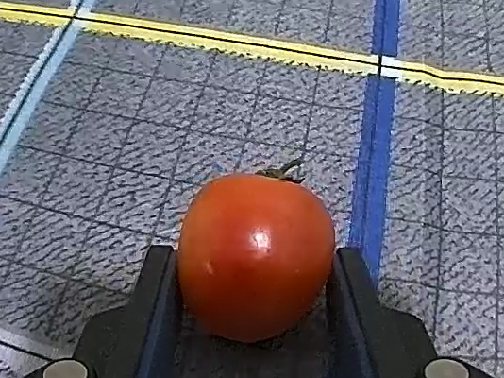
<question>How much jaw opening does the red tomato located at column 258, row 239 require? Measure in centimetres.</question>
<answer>Maybe 2.9 cm.</answer>
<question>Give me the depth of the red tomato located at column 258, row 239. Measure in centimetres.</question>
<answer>Somewhere near 10.1 cm.</answer>
